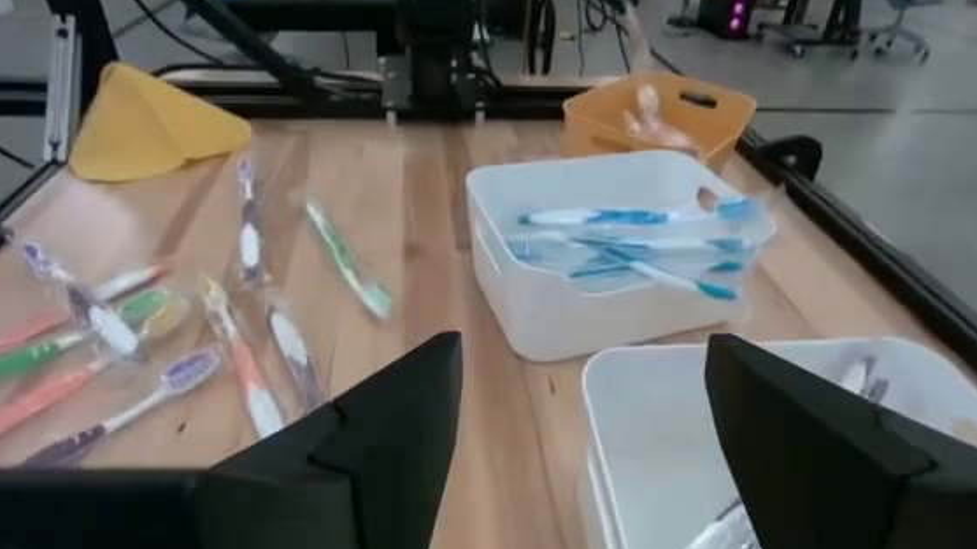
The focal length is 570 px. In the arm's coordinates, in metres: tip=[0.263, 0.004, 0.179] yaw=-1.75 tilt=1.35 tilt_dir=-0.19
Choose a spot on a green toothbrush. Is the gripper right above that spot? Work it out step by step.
Green toothbrush: pixel (18, 362)
Going straight down, the gripper lands: below the image
Offset right in the image ≈ -0.307 m
Offset up in the image ≈ 0.166 m
Image right, in the arm's axes = (cos(yaw), sin(yaw)) = (cos(-1.75), sin(-1.75)) = (-0.178, -0.984)
Image up, in the arm's axes = (-sin(yaw), cos(yaw)) = (0.984, -0.178)
Move = offset right * image right + offset up * image up = -0.307 * (-0.178, -0.984) + 0.166 * (0.984, -0.178) = (0.218, 0.273) m
Target = tip + move = (0.263, 0.004) + (0.218, 0.273) = (0.481, 0.277) m
Distance to move = sqrt(0.218^2 + 0.273^2) = 0.349 m
Lined up (within 0.02 m)? 0.349 >= 0.02, so no
